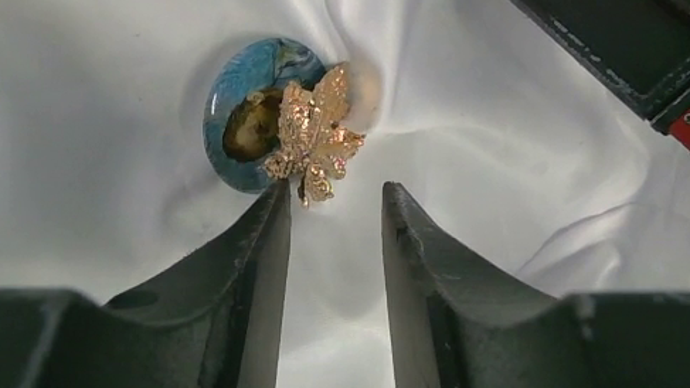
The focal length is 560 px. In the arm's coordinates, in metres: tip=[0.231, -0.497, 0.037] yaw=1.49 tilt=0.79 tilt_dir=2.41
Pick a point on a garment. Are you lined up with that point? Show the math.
Garment: pixel (67, 14)
Where the gripper would land if it went straight down: (302, 174)
Error right in the picture ≈ -0.057 m
Error up in the picture ≈ 0.049 m
Picture right, in the arm's axes = (cos(yaw), sin(yaw)) = (cos(1.49), sin(1.49)) = (0.081, 0.997)
Picture up, in the arm's axes = (-sin(yaw), cos(yaw)) = (-0.997, 0.081)
Move = error right · picture right + error up · picture up = -0.057 · (0.081, 0.997) + 0.049 · (-0.997, 0.081) = (-0.053, -0.053) m
Target = tip + move = (0.231, -0.497) + (-0.053, -0.053) = (0.178, -0.550) m
Distance to move = √((-0.053)² + (-0.053)²) = 0.075 m
Lined up (within 0.02 m)? 0.075 ≥ 0.02, so no
